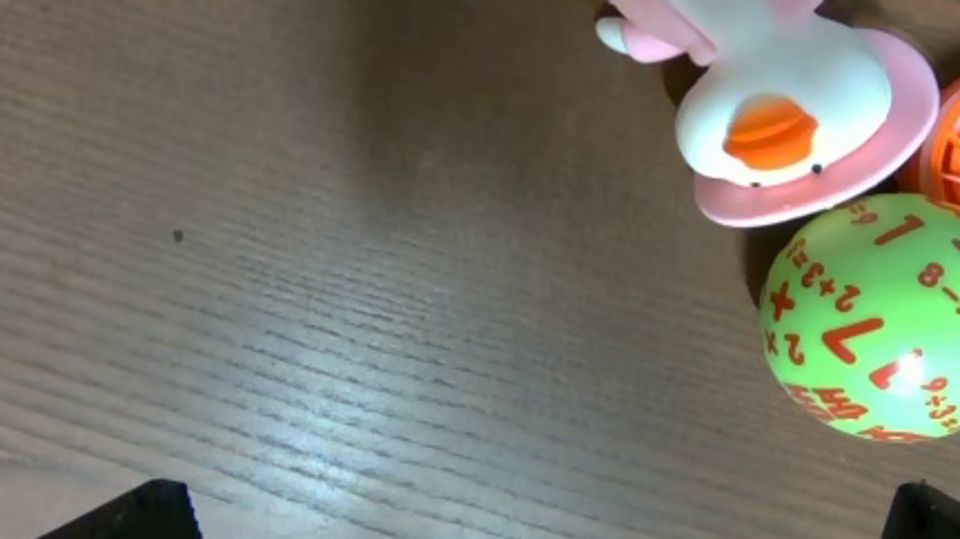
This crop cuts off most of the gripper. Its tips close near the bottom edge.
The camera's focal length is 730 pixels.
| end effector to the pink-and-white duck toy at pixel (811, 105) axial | 0.096 metres |
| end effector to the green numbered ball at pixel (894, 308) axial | 0.074 metres |
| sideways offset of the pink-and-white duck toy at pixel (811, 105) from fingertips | Right 0.067 metres |
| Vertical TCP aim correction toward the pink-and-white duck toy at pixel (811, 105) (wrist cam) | Up |
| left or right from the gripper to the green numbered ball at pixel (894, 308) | Right |
